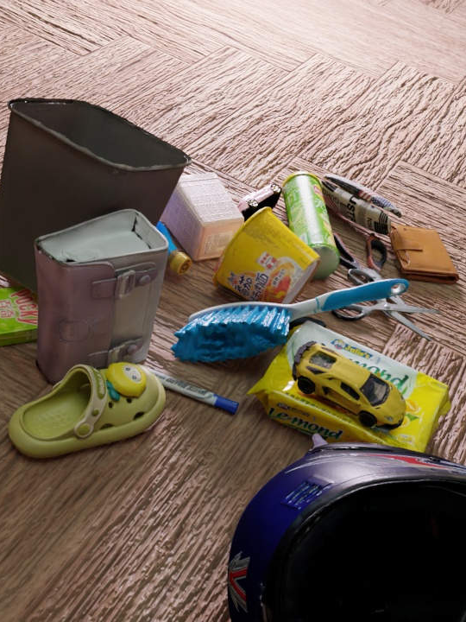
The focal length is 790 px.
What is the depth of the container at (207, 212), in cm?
123.9
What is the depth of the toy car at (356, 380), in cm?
97.9
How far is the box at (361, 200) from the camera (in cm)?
139.0
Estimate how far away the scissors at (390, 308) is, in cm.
122.8
